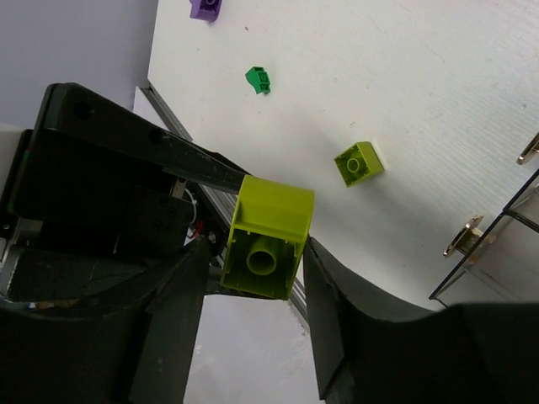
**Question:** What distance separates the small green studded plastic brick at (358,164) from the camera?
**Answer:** 12.0 inches.

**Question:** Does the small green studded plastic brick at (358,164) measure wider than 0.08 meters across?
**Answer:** No.

